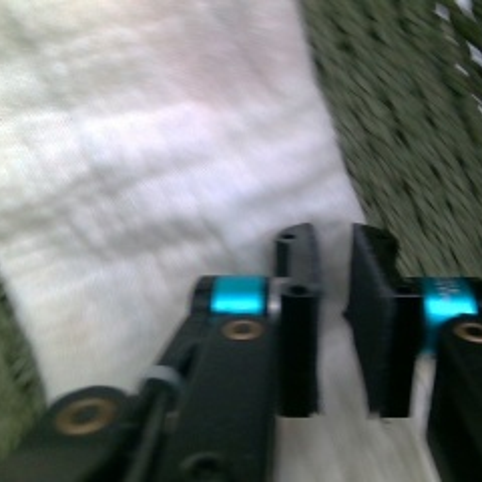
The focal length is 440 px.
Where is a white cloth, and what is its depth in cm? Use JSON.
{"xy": [125, 115], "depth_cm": 11.1}
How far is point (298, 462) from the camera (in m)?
0.11
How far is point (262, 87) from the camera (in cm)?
11.7
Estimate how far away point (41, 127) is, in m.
0.11
